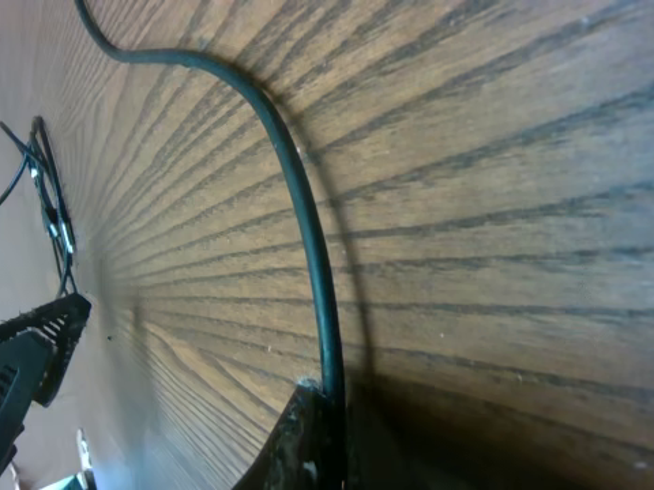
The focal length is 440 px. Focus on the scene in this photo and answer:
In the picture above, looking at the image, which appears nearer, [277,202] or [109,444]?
[277,202]

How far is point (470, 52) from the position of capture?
0.198 ft

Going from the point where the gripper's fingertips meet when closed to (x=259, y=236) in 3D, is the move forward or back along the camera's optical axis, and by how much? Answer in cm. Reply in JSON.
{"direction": "forward", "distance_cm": 2.4}

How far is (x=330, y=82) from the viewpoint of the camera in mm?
85

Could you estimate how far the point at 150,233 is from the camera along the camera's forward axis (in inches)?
8.05

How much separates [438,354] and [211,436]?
0.145 metres

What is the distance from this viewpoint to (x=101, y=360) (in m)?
0.422

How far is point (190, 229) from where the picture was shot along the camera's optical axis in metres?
0.162

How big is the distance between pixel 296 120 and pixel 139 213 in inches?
5.66

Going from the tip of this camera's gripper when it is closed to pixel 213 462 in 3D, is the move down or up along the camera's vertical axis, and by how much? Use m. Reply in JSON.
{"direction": "down", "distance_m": 0.060}

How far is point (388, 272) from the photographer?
82 mm

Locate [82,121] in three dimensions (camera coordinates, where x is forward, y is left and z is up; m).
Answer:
(0.282, 0.154, 0.078)

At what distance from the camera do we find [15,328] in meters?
0.291

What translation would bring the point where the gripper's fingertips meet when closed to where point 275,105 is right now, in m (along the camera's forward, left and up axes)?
(0.006, 0.015, 0.066)

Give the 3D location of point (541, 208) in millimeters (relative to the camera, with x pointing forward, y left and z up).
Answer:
(57, -28, 5)

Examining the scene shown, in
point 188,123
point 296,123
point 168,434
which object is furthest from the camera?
point 168,434

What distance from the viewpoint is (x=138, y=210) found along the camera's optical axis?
215 mm

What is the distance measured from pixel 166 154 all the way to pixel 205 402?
102mm

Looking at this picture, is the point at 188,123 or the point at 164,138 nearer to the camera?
the point at 188,123

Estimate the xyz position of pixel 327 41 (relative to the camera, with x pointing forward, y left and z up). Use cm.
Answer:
(8.4, 0.0, 3.9)

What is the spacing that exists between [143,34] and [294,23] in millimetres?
99

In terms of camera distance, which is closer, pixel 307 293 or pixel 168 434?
pixel 307 293

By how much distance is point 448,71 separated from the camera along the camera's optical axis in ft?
0.210

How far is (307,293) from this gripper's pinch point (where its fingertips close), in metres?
0.026

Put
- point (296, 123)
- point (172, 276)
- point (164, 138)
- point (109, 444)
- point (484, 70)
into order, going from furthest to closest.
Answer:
point (109, 444) > point (172, 276) > point (164, 138) > point (296, 123) > point (484, 70)
